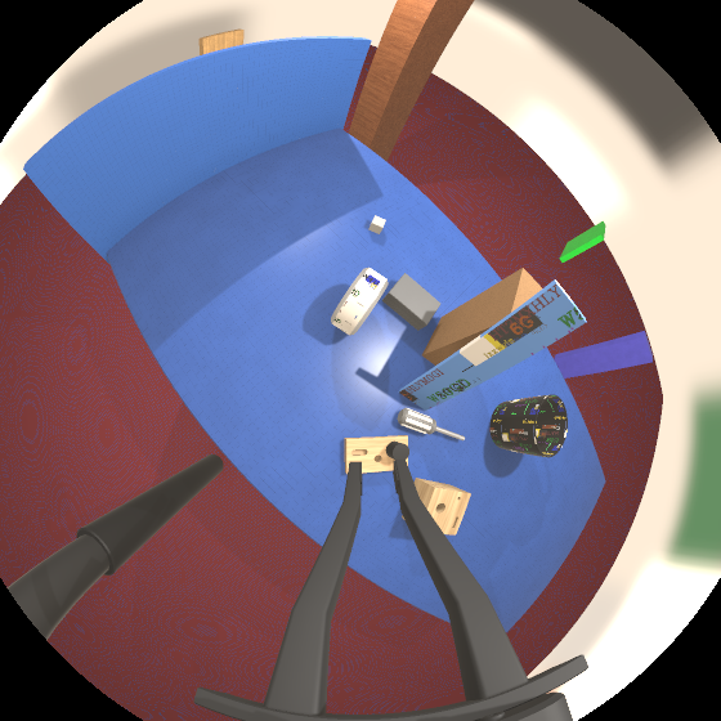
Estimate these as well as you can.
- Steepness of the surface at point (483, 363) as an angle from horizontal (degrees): 71°
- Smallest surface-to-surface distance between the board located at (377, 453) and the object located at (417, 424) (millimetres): 10 mm
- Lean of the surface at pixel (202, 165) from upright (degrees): 0°
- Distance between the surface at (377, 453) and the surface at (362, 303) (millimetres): 190 mm
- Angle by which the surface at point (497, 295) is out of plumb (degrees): 0°
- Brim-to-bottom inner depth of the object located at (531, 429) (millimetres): 98 mm
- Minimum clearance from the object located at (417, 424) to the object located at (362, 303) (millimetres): 119 mm
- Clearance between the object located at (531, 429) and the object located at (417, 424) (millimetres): 63 mm
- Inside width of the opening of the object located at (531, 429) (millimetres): 90 mm
